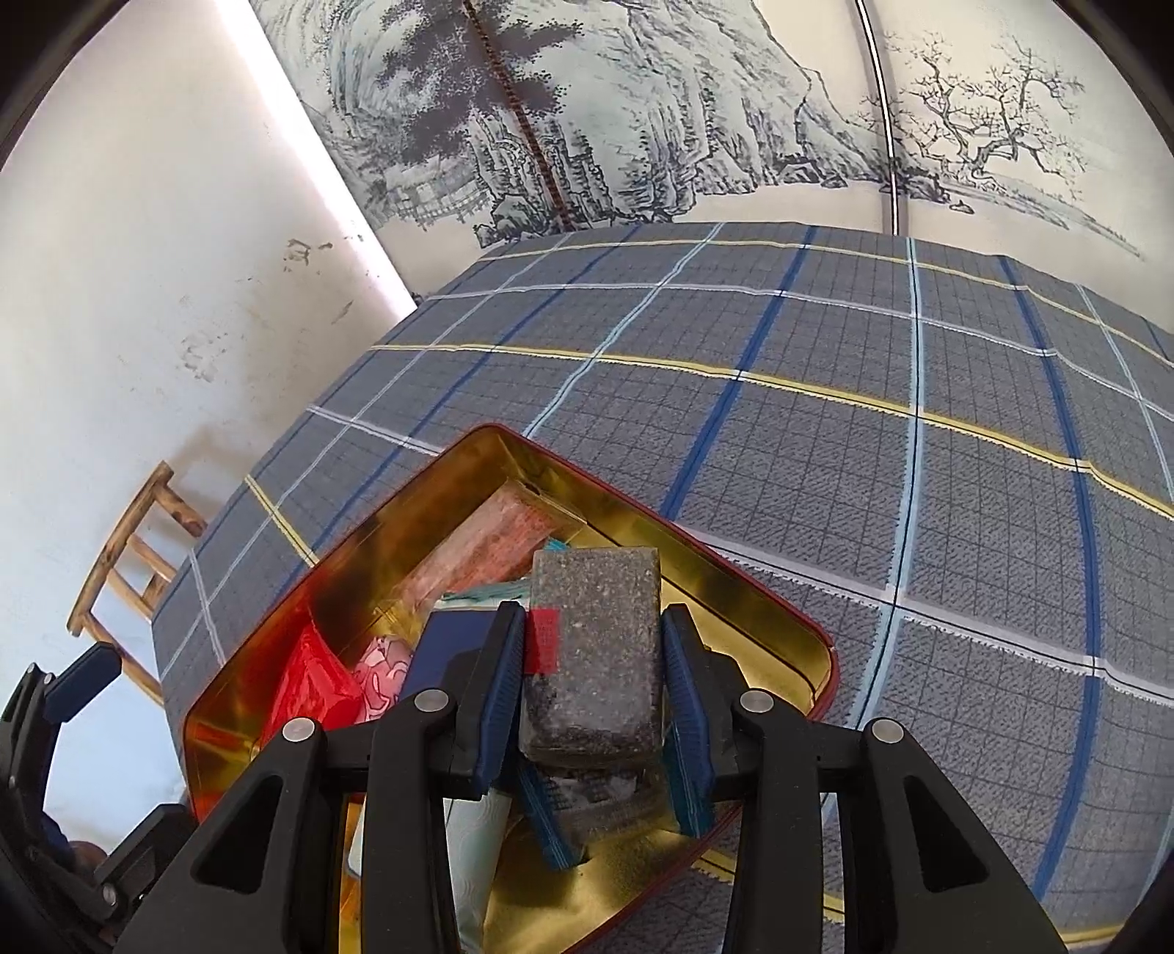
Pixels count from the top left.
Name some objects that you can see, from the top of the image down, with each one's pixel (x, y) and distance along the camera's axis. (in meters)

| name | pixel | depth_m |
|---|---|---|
| pink wrapped candy | [380, 674] | 0.152 |
| red plastic packet | [314, 683] | 0.150 |
| gold metal tray | [238, 730] | 0.166 |

